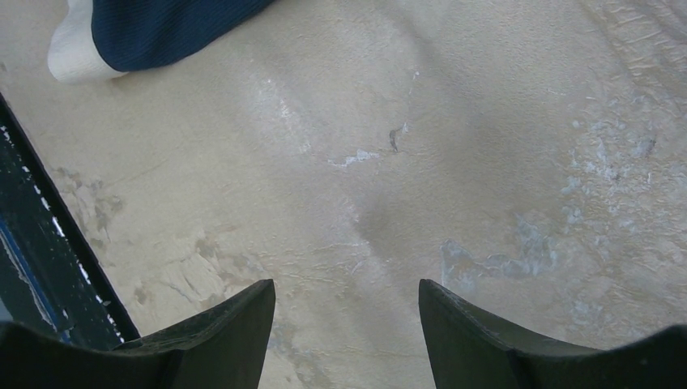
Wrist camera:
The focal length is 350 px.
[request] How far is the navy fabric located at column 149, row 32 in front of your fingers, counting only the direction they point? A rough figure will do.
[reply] Around 14 cm forward.
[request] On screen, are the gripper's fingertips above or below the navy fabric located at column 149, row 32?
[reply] In the photo, the gripper's fingertips are below the navy fabric located at column 149, row 32.
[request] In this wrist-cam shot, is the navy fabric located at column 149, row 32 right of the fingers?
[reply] No.
